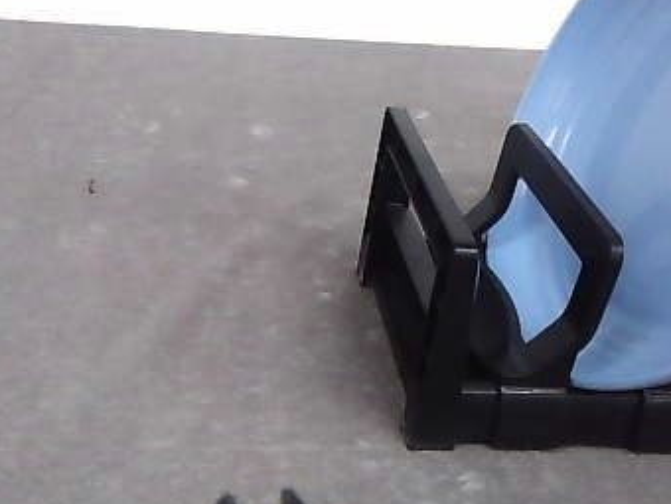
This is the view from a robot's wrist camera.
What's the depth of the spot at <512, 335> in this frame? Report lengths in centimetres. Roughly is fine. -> 34 centimetres
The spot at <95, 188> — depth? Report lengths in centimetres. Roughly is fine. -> 46 centimetres
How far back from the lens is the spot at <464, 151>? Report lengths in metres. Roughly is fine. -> 0.56 metres
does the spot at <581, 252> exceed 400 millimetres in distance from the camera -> no
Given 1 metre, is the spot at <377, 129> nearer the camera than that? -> yes
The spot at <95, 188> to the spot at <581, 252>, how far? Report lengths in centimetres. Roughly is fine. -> 25 centimetres
